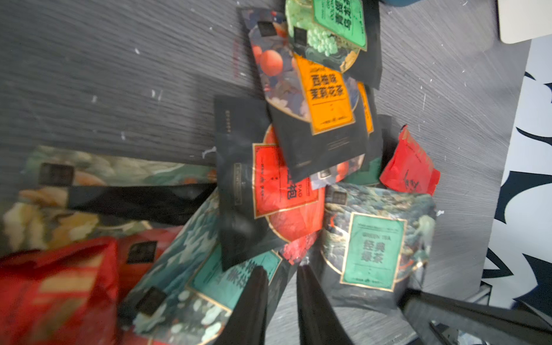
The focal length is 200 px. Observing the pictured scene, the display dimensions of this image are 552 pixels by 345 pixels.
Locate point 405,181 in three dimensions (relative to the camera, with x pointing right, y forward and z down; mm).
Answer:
(126, 191, 8)

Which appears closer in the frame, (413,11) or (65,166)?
(65,166)

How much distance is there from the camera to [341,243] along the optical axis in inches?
5.12

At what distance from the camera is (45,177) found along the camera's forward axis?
0.076m

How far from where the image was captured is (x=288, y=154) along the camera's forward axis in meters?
0.103

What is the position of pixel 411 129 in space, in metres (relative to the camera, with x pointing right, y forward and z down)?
(0.144, 0.209, -0.043)

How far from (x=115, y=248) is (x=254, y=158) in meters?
0.064

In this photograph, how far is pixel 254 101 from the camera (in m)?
0.099

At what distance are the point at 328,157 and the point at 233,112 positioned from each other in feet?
0.194

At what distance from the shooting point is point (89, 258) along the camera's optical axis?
67mm

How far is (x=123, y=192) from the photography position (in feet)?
0.280

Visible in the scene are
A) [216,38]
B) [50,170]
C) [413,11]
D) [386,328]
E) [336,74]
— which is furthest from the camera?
[386,328]

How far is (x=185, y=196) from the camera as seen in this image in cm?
9.8

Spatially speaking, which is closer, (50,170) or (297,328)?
(50,170)

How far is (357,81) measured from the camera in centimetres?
13.4

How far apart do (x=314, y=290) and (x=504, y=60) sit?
512 mm

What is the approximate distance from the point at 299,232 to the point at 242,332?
6.8 cm

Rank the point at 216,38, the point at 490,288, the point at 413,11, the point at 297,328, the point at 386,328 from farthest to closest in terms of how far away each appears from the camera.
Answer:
the point at 490,288
the point at 386,328
the point at 413,11
the point at 297,328
the point at 216,38

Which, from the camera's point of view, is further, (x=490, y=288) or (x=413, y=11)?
(x=490, y=288)

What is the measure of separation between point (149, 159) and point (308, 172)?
80 mm

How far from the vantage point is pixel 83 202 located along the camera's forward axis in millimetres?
80

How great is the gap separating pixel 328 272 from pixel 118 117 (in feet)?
0.460

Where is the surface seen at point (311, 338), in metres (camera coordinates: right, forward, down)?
(0.011, 0.063, 0.048)
